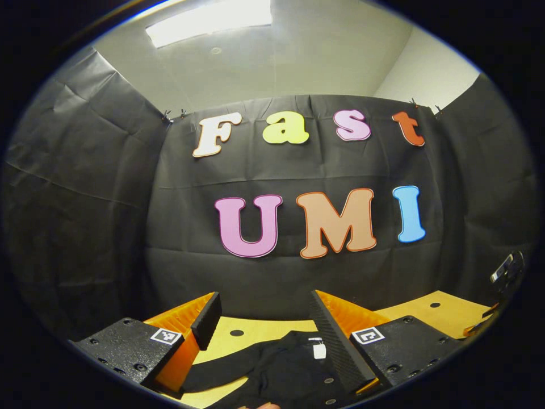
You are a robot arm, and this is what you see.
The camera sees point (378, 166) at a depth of 68.3 centimetres.
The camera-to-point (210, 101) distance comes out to 188.9 centimetres.
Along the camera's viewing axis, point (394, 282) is 56.0 centimetres out.
